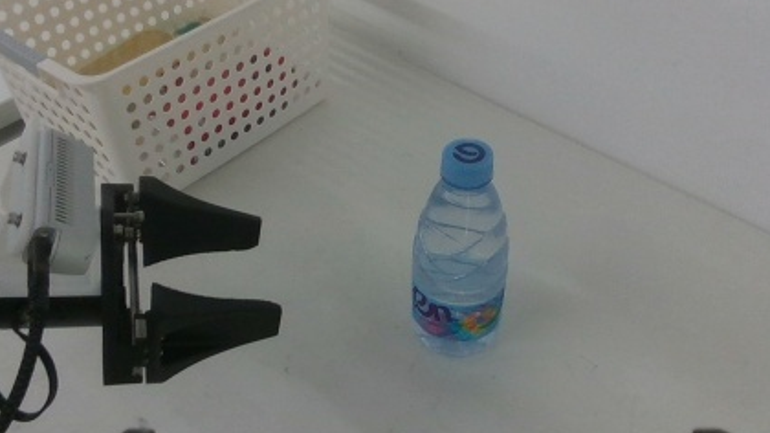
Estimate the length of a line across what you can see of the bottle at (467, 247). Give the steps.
True size ~ 5.8 cm
Edge pixels: (415, 247), (506, 247)
Size in the image = 506 - 415 = 91 px
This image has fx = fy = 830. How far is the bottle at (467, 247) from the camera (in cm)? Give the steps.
Distance = focal length * true size / size in the image = 830 * 5.8 / 91 = 52.9 cm
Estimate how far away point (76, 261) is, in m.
0.394
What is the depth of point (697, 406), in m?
0.574
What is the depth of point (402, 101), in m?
0.803
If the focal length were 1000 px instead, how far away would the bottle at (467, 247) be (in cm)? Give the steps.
Distance = focal length * true size / size in the image = 1000 * 5.8 / 91 = 63.7 cm
